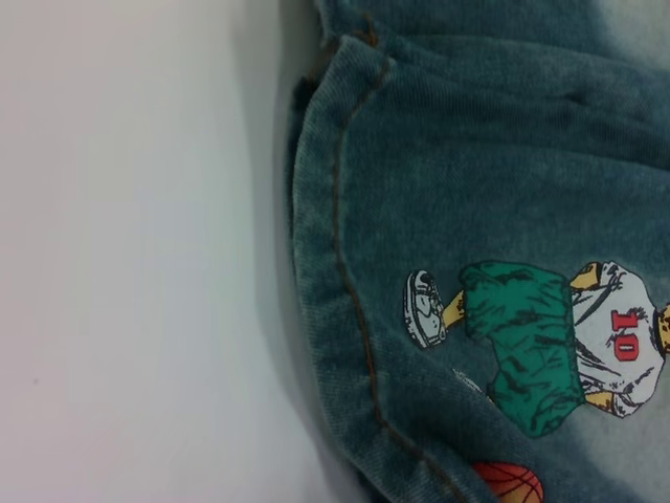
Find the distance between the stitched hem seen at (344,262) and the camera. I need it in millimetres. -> I'd say 185 millimetres.
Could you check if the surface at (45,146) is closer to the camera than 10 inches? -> yes
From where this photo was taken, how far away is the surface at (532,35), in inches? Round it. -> Close to 10 inches.
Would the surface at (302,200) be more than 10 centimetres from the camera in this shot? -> yes
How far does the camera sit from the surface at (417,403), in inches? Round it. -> The camera is 7 inches from the surface at (417,403).
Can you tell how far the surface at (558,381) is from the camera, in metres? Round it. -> Somewhere near 0.23 metres.
